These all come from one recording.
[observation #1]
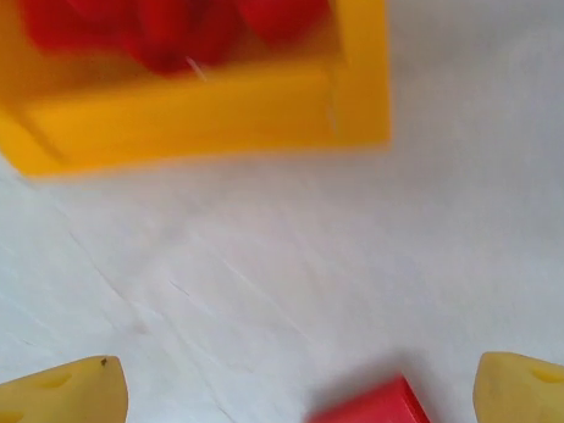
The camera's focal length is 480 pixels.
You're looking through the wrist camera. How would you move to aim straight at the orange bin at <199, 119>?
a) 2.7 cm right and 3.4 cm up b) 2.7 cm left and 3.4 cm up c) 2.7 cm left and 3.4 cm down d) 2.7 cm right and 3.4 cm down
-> b
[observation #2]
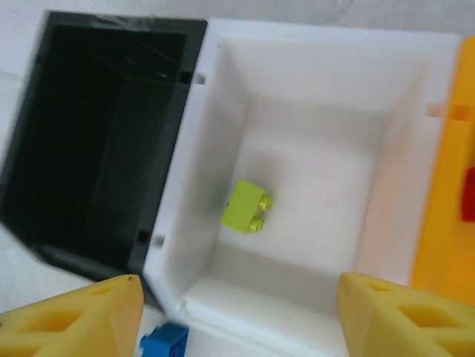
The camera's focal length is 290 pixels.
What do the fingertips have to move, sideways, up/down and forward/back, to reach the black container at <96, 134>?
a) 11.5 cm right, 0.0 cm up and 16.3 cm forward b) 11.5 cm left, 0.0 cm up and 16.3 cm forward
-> b
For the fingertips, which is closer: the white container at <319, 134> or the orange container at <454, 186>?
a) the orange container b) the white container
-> a
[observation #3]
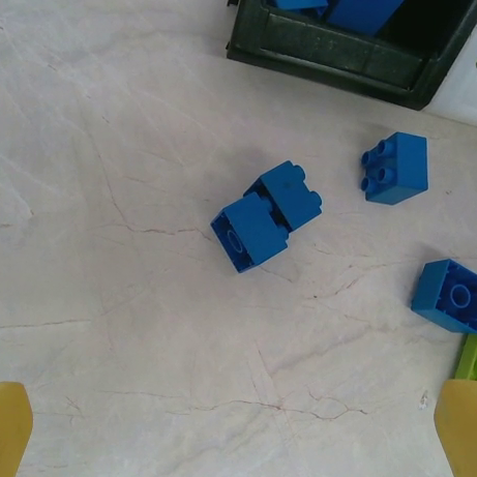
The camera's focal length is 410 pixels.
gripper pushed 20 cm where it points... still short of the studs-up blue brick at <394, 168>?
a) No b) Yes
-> a
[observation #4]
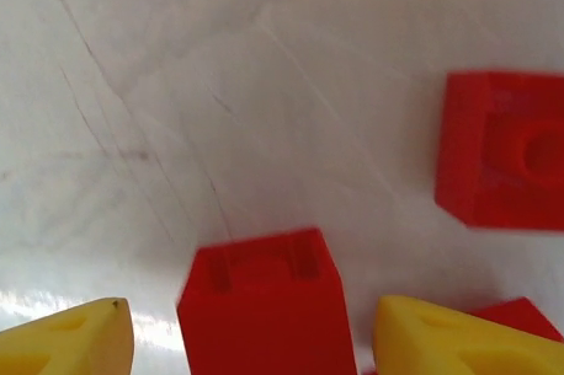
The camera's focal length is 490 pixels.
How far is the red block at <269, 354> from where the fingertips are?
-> 0.7 cm.
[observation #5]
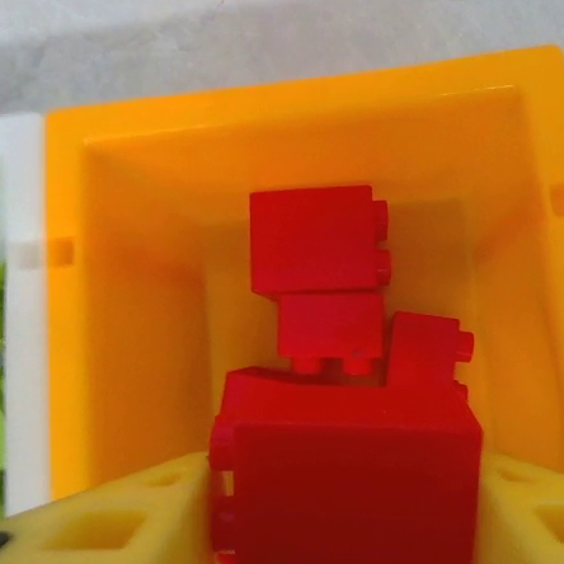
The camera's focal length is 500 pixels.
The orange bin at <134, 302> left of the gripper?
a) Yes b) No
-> a
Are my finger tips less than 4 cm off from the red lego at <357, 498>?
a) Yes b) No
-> a
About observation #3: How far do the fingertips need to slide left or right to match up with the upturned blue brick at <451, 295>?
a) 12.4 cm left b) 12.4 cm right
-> b
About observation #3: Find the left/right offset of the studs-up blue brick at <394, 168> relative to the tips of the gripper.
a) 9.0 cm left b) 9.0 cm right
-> b
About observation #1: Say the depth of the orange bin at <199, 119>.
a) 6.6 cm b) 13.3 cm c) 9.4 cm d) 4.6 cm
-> b
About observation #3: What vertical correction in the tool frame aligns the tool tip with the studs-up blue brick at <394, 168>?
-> 1.6 cm up.
